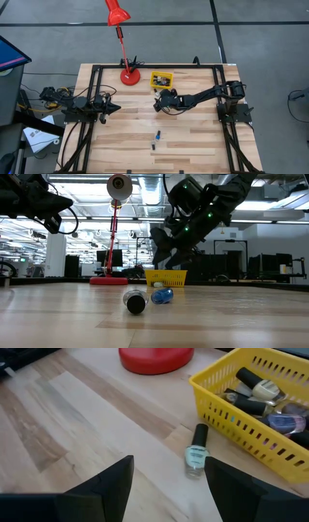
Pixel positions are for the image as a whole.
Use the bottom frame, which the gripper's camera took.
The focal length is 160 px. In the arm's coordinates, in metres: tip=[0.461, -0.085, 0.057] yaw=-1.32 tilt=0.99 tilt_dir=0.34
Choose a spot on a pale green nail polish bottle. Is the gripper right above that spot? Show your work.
Pale green nail polish bottle: at (196, 456)
Where the gripper would land: (174, 492)
Offset right in the image: about 0.026 m
Offset up in the image: about 0.032 m
Image right, in the arm's axes = (cos(yaw), sin(yaw)) = (cos(-1.32), sin(-1.32)) = (0.248, -0.969)
Image up, in the arm's axes = (-sin(yaw), cos(yaw)) = (0.969, 0.248)
Move = offset right * image right + offset up * image up = 0.026 * (0.248, -0.969) + 0.032 * (0.969, 0.248) = (0.037, -0.017) m
Target = tip + move = (0.461, -0.085) + (0.037, -0.017) = (0.498, -0.102) m
Distance to move = sqrt(0.037^2 + (-0.017)^2) = 0.041 m
Lined up (within 0.02 m)? 0.041 >= 0.02, so no
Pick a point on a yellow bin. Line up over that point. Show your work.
Yellow bin: at (251, 439)
Where the gripper would land: (174, 492)
Offset right in the image: about 0.079 m
Offset up in the image: about 0.039 m
Image right, in the arm's axes = (cos(yaw), sin(yaw)) = (cos(-1.32), sin(-1.32)) = (0.248, -0.969)
Image up, in the arm's axes = (-sin(yaw), cos(yaw)) = (0.969, 0.248)
Move = offset right * image right + offset up * image up = 0.079 * (0.248, -0.969) + 0.039 * (0.969, 0.248) = (0.057, -0.067) m
Target = tip + move = (0.461, -0.085) + (0.057, -0.067) = (0.518, -0.152) m
Distance to move = sqrt(0.057^2 + (-0.067)^2) = 0.088 m
Lined up already (within 0.02 m)? 0.088 >= 0.02, so no
